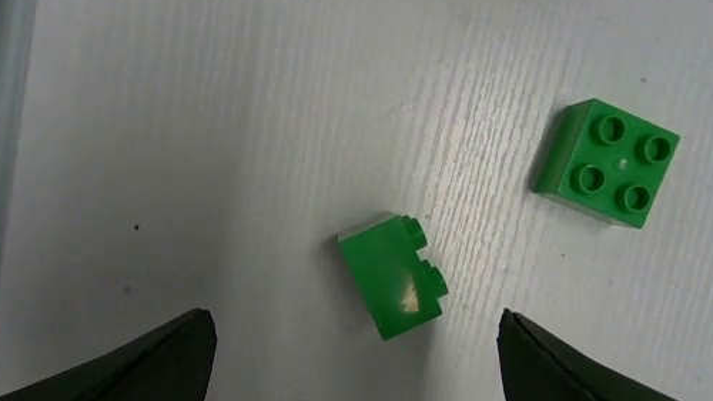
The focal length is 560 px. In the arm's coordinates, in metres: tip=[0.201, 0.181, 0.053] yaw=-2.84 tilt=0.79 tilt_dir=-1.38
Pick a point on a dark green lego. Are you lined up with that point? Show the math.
Dark green lego: at (608, 161)
Spot straight below the gripper: (346, 298)
Error right in the image ≈ 0.080 m
Error up in the image ≈ 0.045 m
Image right, in the arm's axes = (cos(yaw), sin(yaw)) = (cos(-2.84), sin(-2.84)) = (-0.955, -0.297)
Image up, in the arm's axes = (-sin(yaw), cos(yaw)) = (0.297, -0.955)
Move = error right × image right + error up × image up = 0.080 × (-0.955, -0.297) + 0.045 × (0.297, -0.955) = (-0.063, -0.067) m
Goal = tip + move = (0.201, 0.181) + (-0.063, -0.067) = (0.138, 0.114) m
Length of the move = √((-0.063)² + (-0.067)²) = 0.092 m
Lined up (within 0.02 m)? 0.092 ≥ 0.02, so no
